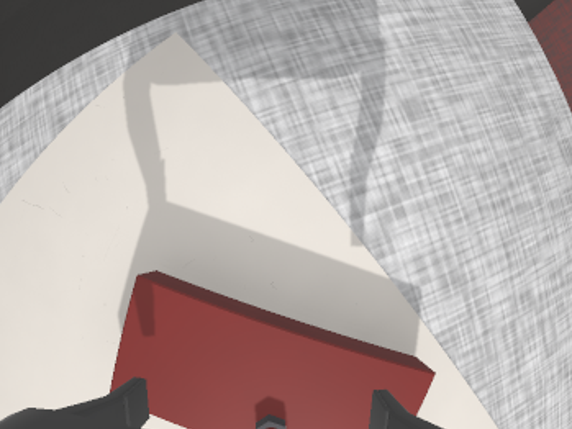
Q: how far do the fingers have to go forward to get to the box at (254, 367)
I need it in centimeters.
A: 2.2 centimeters.
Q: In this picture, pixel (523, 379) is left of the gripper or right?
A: Right.
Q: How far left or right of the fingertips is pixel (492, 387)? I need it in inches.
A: 5.3 inches right.
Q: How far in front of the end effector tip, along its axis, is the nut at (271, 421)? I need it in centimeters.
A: 1.6 centimeters.
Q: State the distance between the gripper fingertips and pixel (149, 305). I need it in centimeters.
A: 6.2 centimeters.
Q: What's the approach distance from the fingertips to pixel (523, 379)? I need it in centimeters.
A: 5.6 centimeters.
